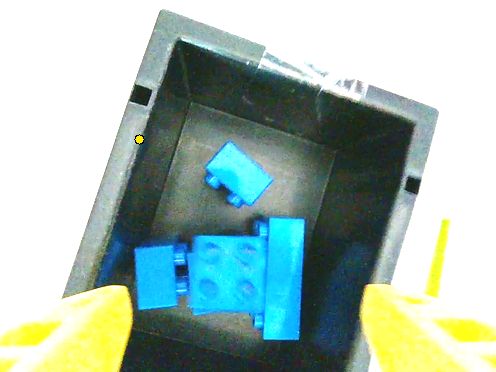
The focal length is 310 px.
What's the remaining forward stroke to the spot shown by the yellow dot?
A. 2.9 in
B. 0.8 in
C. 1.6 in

C.

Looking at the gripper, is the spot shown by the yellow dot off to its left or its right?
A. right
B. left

B.

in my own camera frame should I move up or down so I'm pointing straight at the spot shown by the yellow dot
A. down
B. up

B.

